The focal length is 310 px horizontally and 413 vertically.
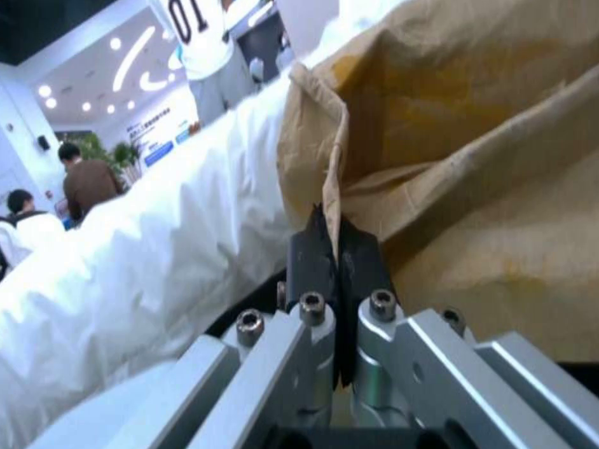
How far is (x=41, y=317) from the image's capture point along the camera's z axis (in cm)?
52.1

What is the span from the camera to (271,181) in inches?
23.13

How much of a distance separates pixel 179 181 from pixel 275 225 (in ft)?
0.607

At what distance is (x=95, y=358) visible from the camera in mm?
546

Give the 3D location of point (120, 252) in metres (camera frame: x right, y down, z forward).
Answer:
(-0.316, 0.037, 0.547)

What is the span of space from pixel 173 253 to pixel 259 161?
20.3 centimetres

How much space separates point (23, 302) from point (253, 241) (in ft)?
1.285

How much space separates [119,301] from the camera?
0.547 metres

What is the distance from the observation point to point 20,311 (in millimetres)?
516

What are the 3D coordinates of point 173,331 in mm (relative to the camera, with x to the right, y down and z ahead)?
(-241, 154, 592)

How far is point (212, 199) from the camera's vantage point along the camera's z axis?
58.3cm

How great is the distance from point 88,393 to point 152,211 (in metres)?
0.267

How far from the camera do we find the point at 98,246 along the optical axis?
0.551 m

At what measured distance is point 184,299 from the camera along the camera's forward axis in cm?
58.2

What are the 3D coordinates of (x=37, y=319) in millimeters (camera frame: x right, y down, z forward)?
(-441, 121, 520)

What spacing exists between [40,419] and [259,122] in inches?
21.20

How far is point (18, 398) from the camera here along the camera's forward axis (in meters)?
0.502

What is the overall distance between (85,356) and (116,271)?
0.401ft
